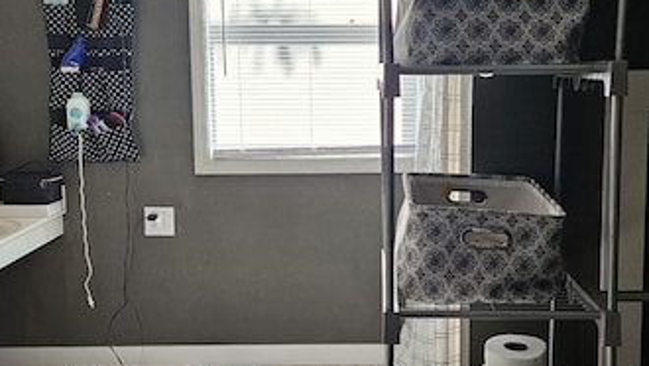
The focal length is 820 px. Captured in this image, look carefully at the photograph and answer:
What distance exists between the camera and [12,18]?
372 centimetres

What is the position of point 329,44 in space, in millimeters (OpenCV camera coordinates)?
(24, -635, 3737)

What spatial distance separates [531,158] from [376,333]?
2.16 m

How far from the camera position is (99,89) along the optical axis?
12.1 feet

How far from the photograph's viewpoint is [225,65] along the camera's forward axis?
3.75 m

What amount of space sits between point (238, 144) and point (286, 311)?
82cm

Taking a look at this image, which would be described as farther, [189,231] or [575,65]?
[189,231]

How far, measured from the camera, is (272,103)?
12.4 feet

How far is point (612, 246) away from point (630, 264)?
1.35ft

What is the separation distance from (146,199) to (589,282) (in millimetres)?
2440

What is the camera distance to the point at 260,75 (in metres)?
3.76

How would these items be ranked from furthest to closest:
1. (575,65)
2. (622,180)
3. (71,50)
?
(71,50)
(622,180)
(575,65)

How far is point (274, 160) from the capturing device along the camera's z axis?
3763 mm

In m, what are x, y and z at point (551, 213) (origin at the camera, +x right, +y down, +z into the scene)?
(0.42, 0.06, 1.50)

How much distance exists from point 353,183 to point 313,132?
0.30 metres

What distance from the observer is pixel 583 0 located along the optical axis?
144 centimetres

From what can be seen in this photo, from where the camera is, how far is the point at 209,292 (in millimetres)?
3871

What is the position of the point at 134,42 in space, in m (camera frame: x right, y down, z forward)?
(-0.85, -0.63, 3.71)

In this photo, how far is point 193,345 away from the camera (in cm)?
390

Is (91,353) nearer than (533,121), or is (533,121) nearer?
(533,121)

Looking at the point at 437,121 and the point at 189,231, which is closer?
the point at 437,121

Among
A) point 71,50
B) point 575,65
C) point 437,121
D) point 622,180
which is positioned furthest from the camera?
point 71,50

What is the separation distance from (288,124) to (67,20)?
3.55 feet
